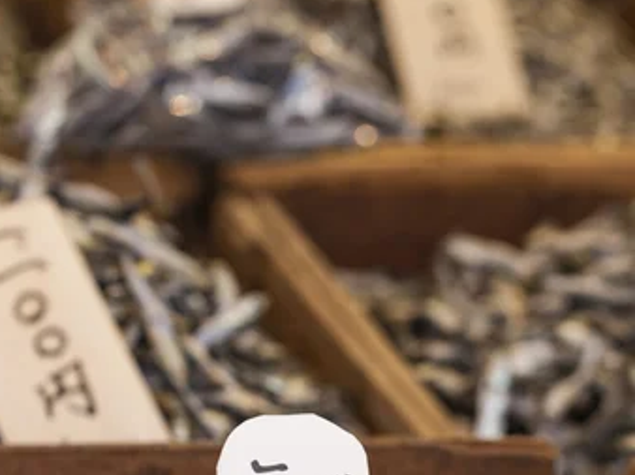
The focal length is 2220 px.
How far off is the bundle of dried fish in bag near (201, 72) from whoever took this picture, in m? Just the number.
1.64
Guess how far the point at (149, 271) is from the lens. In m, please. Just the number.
1.37
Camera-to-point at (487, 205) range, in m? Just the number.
1.71
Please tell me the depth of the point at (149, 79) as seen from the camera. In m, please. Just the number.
1.63
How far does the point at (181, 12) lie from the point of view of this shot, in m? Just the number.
1.69
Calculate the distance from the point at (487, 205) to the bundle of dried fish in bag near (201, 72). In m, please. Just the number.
0.25
